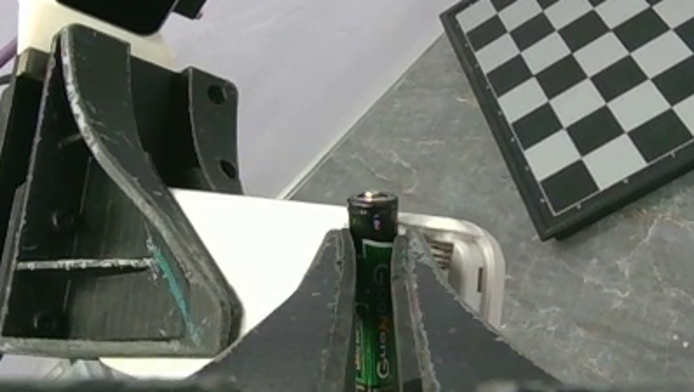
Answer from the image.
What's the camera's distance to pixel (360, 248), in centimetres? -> About 13.9 cm.
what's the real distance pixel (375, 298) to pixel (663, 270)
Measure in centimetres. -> Straight line: 39.1 cm.
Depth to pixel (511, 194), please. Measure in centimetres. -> 57.9 cm from the camera.
